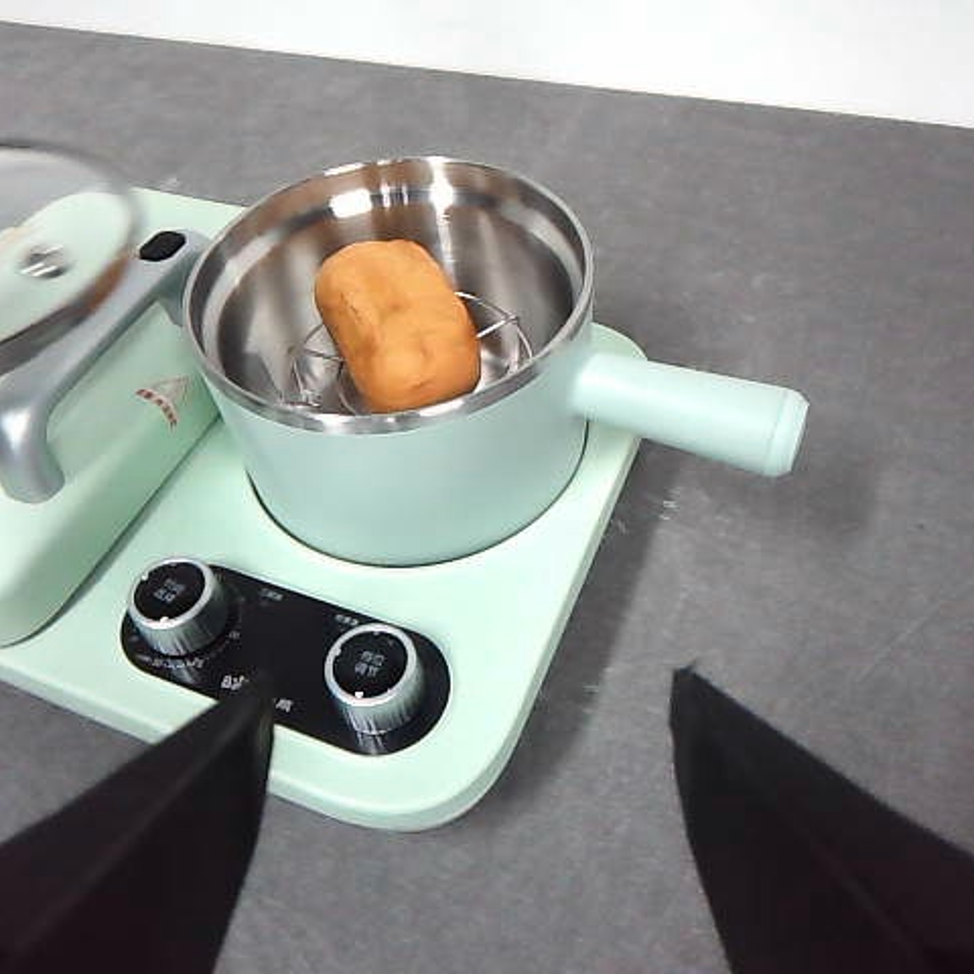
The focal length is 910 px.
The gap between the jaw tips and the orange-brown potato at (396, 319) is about 24 cm.
